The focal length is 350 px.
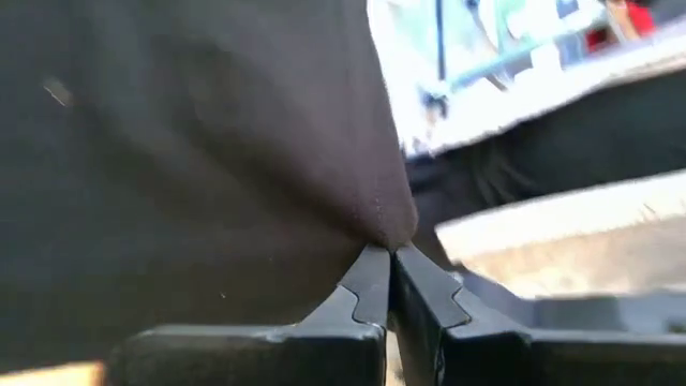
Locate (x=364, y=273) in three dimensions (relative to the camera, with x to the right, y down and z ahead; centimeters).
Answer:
(0.4, 1.8, 8.0)

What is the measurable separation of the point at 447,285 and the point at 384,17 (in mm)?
2122

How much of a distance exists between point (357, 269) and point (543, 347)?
0.167ft

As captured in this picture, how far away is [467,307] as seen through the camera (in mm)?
64

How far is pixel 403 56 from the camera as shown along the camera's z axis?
1.992m

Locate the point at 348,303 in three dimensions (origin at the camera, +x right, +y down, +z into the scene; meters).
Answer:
(0.001, 0.020, 0.066)

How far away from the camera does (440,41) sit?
2.294 m

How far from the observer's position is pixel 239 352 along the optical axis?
0.116 feet

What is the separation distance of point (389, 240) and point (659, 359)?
0.071 meters

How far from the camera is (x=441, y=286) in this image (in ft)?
0.239

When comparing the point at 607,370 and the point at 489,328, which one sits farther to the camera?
the point at 489,328

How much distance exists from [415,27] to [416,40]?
0.295 feet

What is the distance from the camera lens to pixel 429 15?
2281 mm

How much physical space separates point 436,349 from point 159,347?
0.044 m

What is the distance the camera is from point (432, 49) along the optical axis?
2220mm

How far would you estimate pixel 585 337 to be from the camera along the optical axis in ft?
0.113

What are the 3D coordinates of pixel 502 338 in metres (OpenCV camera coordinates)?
(0.018, 0.016, 0.039)

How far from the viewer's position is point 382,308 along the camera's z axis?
65 millimetres

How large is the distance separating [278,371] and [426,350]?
39 mm
